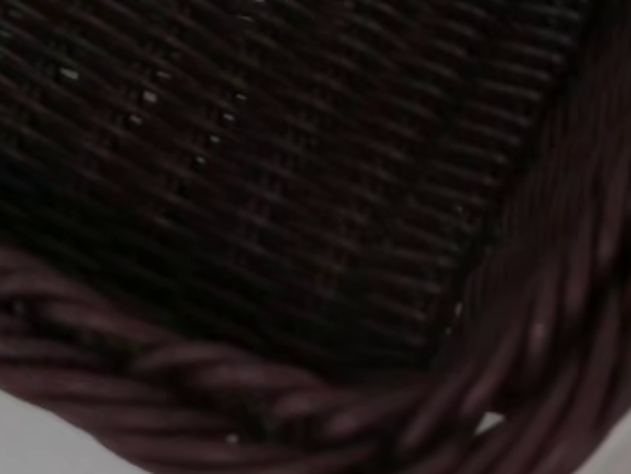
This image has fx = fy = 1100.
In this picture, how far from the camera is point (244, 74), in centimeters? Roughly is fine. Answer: 33 centimeters
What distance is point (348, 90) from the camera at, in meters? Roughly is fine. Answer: 0.32 meters
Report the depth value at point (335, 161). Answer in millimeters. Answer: 316 millimeters
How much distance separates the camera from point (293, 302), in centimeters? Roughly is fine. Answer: 30 centimeters
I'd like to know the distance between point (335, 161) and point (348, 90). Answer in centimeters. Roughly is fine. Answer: 2 centimeters
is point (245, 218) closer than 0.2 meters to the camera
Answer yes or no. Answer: no
